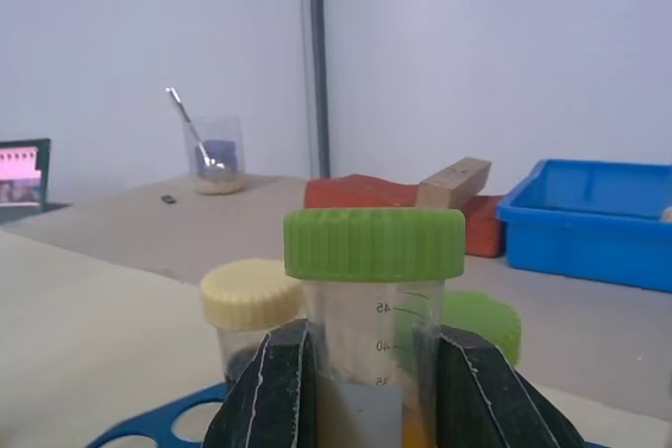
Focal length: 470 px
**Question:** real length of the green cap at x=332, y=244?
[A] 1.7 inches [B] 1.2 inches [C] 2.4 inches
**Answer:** B

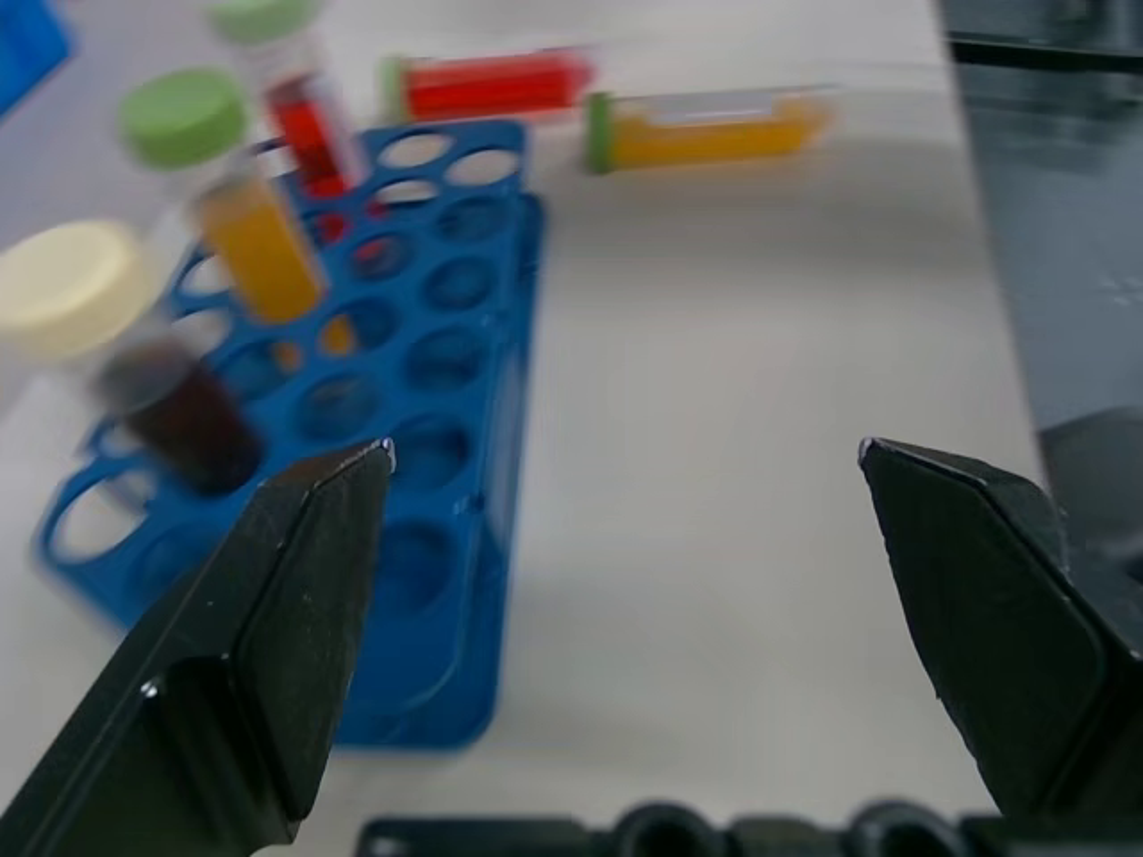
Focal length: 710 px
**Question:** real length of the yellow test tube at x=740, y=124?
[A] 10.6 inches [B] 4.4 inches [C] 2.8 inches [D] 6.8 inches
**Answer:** B

